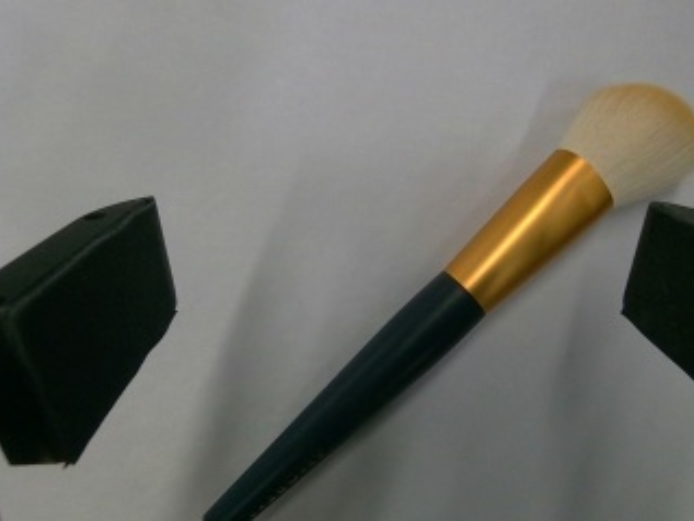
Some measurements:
The distance of the brush seen at (530, 229) from point (122, 367) is about 98 millimetres.
The distance of point (476, 456) from point (417, 129) is about 98 millimetres.
The distance of point (486, 422) from point (324, 79) is about 112 millimetres.
The distance of point (671, 157) from point (129, 209) is about 129 millimetres.
Measured from the camera, the brush seen at (530, 229) is 121 millimetres away.
From the camera's viewpoint, the closer of point (486, 422) and point (129, 209) is point (129, 209).
From where the picture was taken, point (122, 367) is about 77 millimetres away.
The distance from the camera to point (476, 456) comes out to 135 millimetres.
